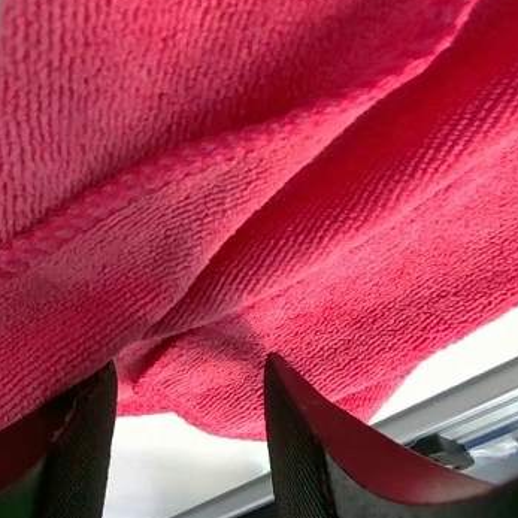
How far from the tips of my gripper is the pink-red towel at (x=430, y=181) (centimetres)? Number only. 7.4
